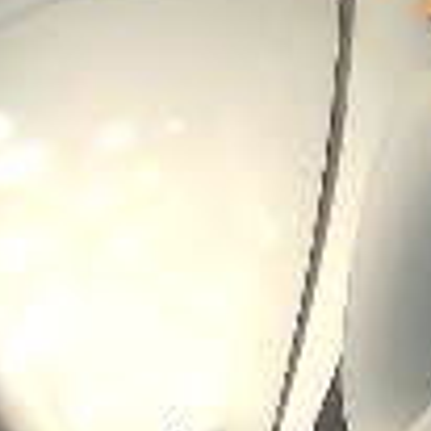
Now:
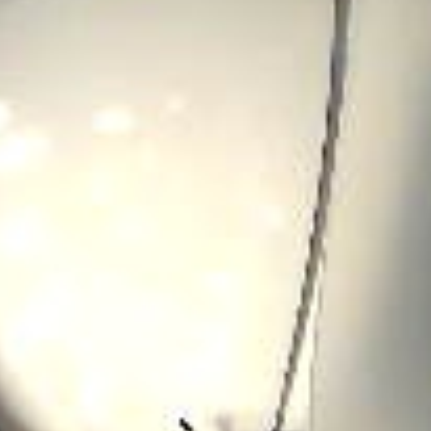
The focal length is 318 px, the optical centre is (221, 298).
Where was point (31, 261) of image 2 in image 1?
[30, 272]
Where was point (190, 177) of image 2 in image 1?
[192, 196]
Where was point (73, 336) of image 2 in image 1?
[69, 348]
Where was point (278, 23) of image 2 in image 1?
[281, 50]
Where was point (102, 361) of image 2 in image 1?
[97, 374]
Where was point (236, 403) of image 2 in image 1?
[230, 418]
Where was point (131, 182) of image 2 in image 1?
[134, 198]
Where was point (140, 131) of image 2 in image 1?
[145, 150]
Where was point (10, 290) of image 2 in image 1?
[7, 300]
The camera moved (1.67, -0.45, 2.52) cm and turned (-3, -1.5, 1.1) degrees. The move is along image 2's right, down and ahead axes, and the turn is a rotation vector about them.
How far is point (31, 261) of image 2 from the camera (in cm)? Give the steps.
Match in image 1: (30, 272)
Lens distortion: too large to triangulate
Estimated depth: about 110.2 cm
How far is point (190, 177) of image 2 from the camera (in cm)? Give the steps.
Match in image 1: (192, 196)
Lens distortion: too large to triangulate
Estimated depth: about 75.7 cm
